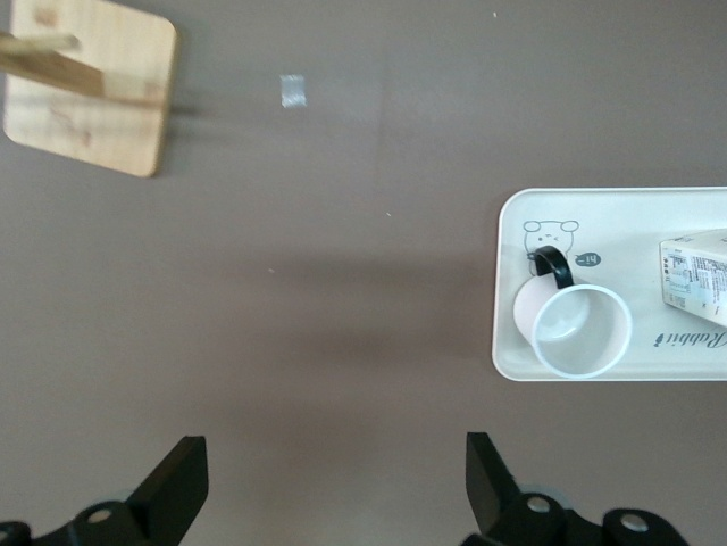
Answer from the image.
far object the milk located at (x=695, y=274) vs the spot at (x=687, y=424) - The spot at (x=687, y=424)
depth at the spot at (x=515, y=377) - 19.9 inches
point-to-point distance the tray located at (x=512, y=286)–the cup located at (x=578, y=331) - 3.7 inches
